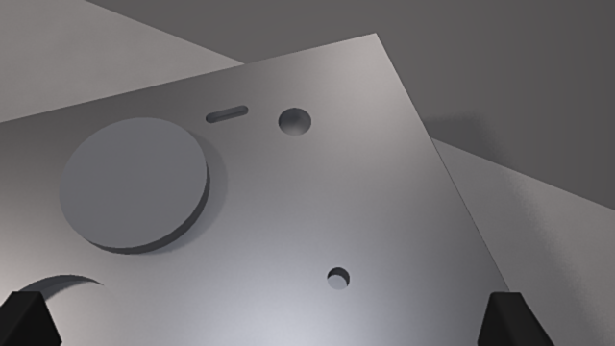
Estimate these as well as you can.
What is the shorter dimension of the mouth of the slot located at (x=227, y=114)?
0.5cm

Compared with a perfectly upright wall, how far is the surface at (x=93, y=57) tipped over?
90°

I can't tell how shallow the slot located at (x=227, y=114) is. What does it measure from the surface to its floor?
0.4cm

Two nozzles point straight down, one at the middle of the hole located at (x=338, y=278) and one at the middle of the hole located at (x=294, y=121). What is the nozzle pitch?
5.9cm

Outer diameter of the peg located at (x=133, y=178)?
4.7cm

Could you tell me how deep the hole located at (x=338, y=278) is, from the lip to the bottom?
1.0cm

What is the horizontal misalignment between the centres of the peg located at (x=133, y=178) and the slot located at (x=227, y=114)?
4.0cm

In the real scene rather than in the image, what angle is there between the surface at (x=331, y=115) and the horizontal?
0°

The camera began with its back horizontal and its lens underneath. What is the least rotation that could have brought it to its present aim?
27°

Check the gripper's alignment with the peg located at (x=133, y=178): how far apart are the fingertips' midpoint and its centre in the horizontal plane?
6.8cm

